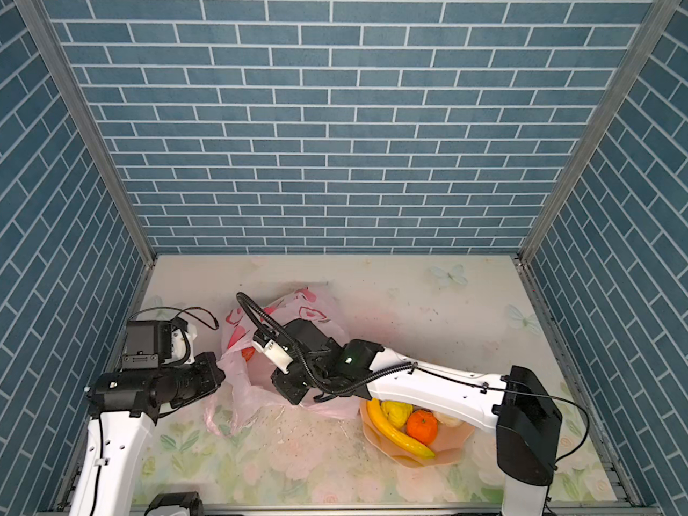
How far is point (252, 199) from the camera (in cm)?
110.9
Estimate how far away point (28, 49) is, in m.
0.76
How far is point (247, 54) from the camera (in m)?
0.82
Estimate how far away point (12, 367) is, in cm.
71.3
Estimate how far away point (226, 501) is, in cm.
79.7
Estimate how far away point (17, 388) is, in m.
0.73
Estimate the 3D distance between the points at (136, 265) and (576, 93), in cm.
124.6
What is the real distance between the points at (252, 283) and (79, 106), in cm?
59.0
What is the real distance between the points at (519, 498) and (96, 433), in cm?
58.3
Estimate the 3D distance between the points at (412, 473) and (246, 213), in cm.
79.9
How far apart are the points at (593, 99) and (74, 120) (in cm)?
118.3
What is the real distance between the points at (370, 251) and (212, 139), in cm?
56.8
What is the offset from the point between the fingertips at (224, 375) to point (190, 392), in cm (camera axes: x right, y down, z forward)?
-2.5, 0.1, -12.1
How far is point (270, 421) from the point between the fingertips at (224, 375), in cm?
20.5
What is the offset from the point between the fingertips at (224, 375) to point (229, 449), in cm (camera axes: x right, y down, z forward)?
-1.5, 18.2, 9.9
